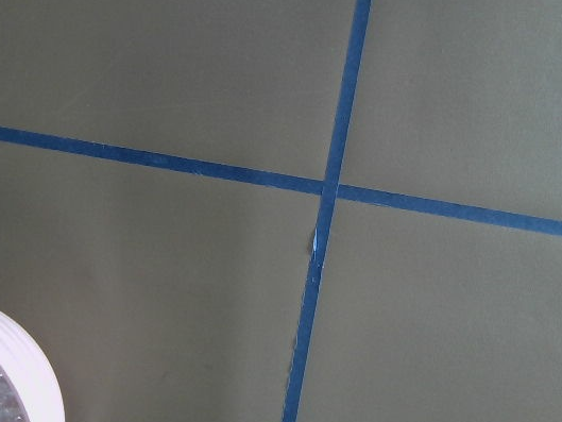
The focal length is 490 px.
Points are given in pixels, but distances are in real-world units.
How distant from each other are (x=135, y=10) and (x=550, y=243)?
1.094ft

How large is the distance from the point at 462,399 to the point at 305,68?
259mm

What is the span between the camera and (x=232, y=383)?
1.166 ft

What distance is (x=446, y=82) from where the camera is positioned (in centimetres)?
33.9

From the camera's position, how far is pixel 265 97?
344mm

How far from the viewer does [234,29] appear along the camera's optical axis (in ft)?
1.12

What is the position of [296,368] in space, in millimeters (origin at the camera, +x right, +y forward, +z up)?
(11, 353, -113)

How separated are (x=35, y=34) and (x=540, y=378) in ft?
1.42

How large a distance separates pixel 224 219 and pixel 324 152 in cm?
8.5

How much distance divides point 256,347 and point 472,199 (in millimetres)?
185

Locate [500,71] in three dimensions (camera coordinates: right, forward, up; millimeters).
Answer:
(151, 337, 96)

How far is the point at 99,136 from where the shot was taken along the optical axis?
349 mm

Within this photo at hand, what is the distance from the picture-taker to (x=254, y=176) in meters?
0.35

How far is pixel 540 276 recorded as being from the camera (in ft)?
1.13

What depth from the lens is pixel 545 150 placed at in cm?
33.9

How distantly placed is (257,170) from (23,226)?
0.17m

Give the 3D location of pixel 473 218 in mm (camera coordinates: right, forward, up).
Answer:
(134, 343, -5)

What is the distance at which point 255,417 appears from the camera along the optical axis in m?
0.36
